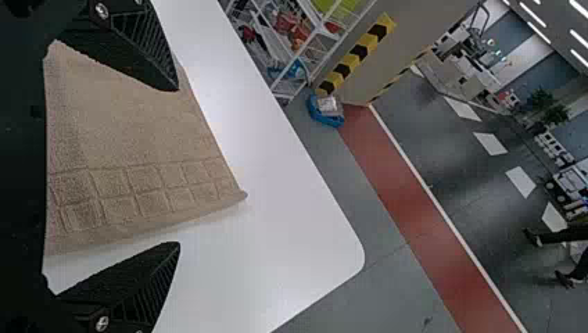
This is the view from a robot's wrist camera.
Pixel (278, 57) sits 2.15 meters from the camera.
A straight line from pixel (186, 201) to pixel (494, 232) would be 3.78 meters long.
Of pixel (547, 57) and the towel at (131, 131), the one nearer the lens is the towel at (131, 131).
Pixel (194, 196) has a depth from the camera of 0.33 meters.
